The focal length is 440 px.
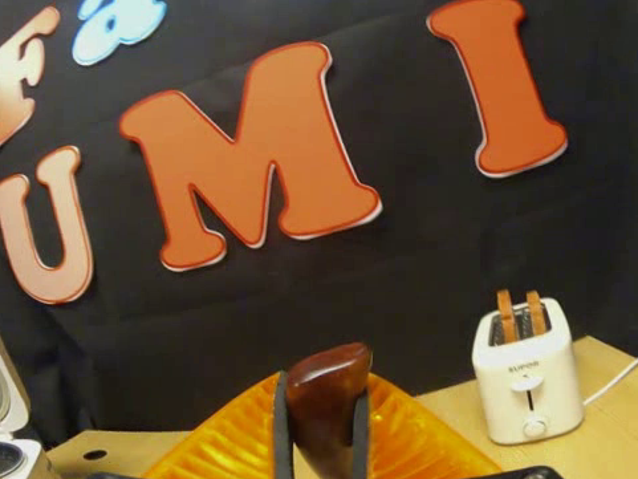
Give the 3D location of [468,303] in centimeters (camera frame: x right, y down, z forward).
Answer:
(22.8, 11.6, 61.7)

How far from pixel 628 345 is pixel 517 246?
12.72 inches

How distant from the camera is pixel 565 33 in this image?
512mm

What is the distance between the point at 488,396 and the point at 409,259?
259 mm

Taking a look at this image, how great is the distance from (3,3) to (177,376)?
122.2 centimetres

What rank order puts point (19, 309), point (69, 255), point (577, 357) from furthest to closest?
point (19, 309) → point (69, 255) → point (577, 357)

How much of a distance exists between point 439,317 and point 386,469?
56.9 cm

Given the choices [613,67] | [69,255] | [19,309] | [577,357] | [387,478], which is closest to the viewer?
[387,478]

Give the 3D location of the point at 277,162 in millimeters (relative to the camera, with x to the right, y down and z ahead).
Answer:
(-60, -127, 608)

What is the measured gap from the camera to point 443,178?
0.584 metres

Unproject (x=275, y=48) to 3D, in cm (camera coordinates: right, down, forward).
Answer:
(-6.8, -33.3, 59.0)

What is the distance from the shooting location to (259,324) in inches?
26.64

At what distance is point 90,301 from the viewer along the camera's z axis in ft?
2.398

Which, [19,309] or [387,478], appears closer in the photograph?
[387,478]

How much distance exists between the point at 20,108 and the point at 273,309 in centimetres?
76.6

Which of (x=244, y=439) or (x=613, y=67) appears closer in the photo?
(x=244, y=439)

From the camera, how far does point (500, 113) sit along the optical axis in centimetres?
55.0

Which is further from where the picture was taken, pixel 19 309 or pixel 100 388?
pixel 19 309

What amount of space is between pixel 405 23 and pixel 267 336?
0.602m

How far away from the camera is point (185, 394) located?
0.741 meters

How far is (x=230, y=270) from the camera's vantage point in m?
0.657

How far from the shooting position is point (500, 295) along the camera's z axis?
21.97 inches

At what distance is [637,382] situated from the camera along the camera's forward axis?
45.5 centimetres
